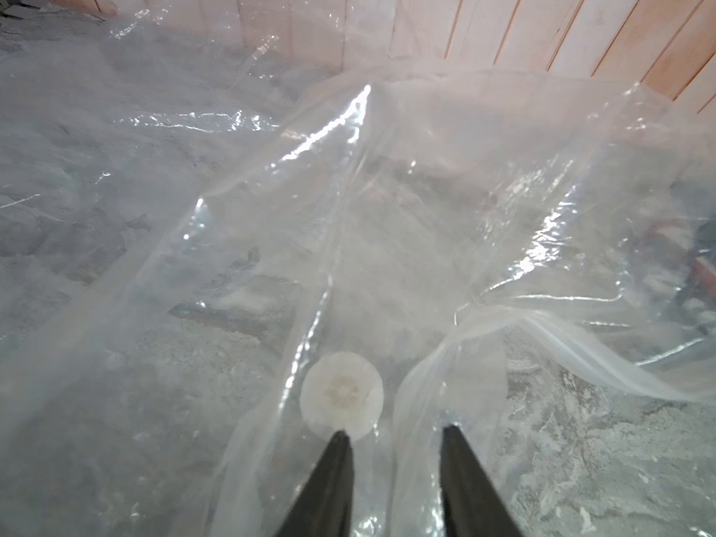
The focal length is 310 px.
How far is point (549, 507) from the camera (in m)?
0.200
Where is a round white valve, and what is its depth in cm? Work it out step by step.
Position in the image: (341, 392)
Edge pixels: (301, 388), (383, 401)
Size in pixels = √((383 − 301)² + (401 − 388)²) = 83 px
Physical size ≈ 5.5 cm
Distance from the camera = focal length × physical size ÷ size in pixels = 310 × 5.5 ÷ 83 = 20.5 cm
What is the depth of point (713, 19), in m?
0.376
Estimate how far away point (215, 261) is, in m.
0.243
